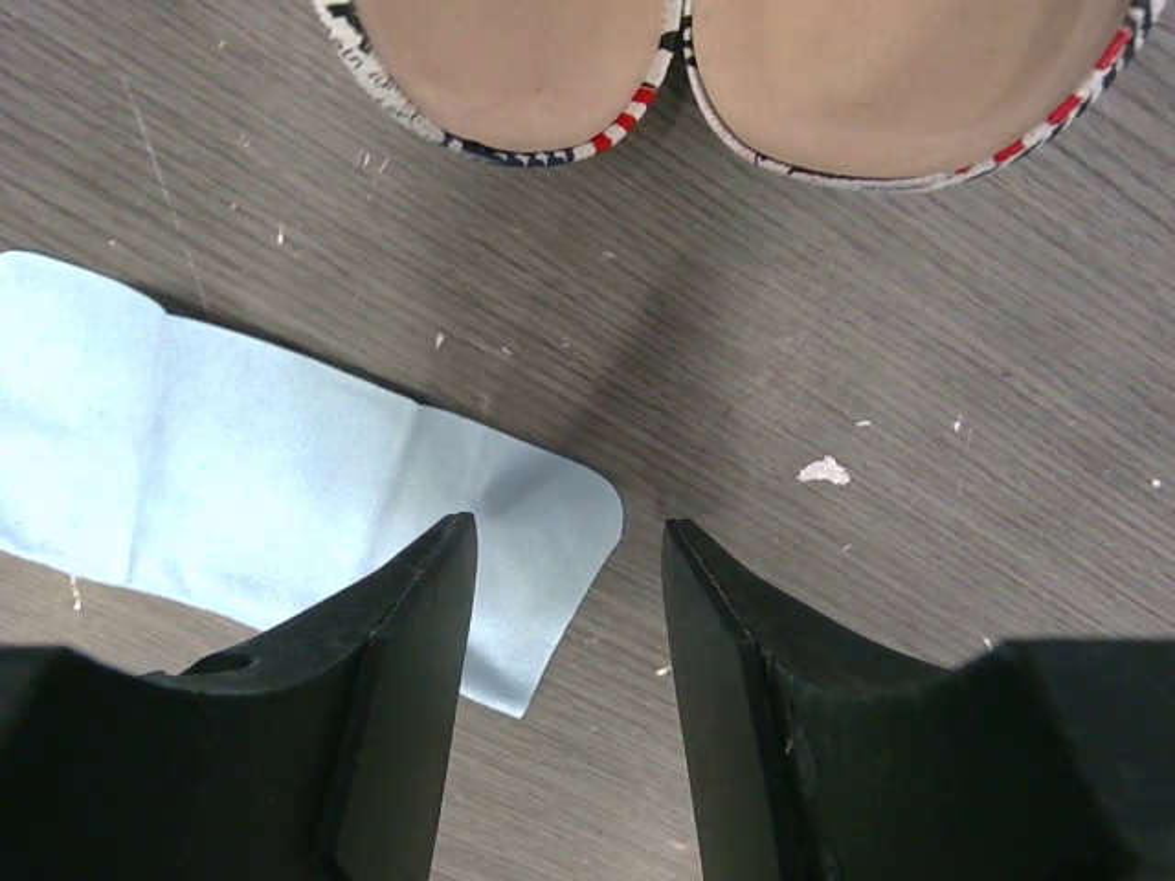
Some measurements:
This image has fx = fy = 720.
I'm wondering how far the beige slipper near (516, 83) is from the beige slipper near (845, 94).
47 mm

